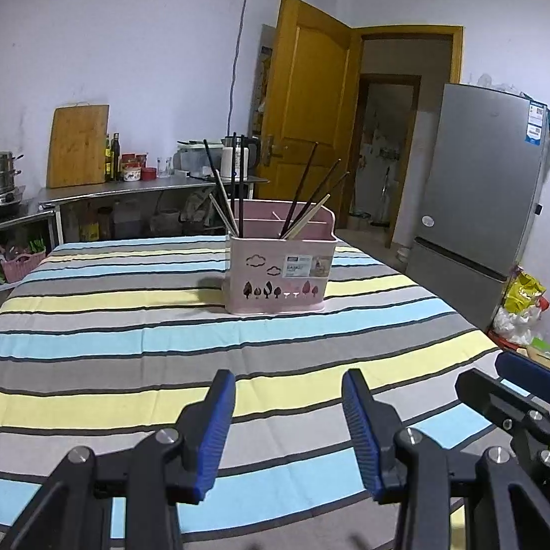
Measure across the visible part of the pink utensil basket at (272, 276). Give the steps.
Real size ≈ 14.2 cm
Edges: (227, 254), (331, 263)
Size in pixels = √((331 - 227)² + (263 - 254)²) = 104 px
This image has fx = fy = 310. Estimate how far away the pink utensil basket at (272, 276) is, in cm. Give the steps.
Distance = focal length × real size / size in pixels = 310 × 14.2 / 104 = 42.3 cm
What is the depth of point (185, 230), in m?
1.678
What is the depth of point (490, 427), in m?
0.263
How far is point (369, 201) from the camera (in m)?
4.013
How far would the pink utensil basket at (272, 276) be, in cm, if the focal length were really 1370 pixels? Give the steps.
Distance = focal length × real size / size in pixels = 1370 × 14.2 / 104 = 187.1 cm
